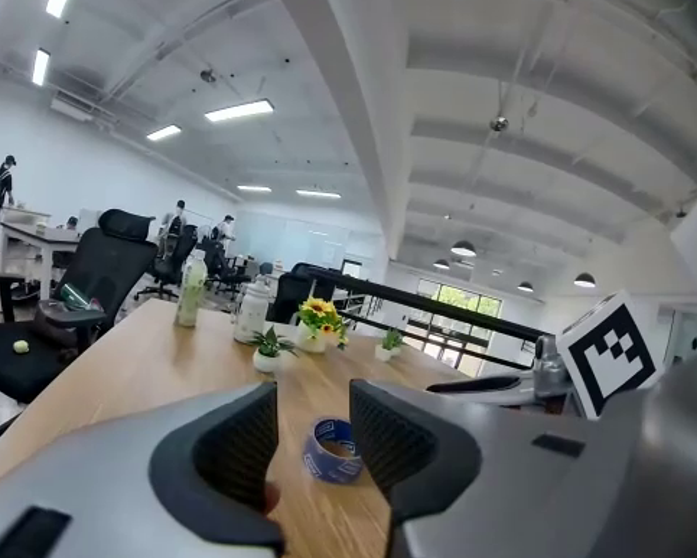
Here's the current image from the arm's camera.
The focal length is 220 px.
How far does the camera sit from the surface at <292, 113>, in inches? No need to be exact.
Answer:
124 in
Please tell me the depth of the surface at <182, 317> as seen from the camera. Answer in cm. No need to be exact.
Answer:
48 cm
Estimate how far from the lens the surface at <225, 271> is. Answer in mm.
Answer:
3764 mm
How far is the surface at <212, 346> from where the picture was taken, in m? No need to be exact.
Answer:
0.46 m
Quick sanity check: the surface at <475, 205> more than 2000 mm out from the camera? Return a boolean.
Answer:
true
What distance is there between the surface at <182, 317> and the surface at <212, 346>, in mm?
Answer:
134 mm
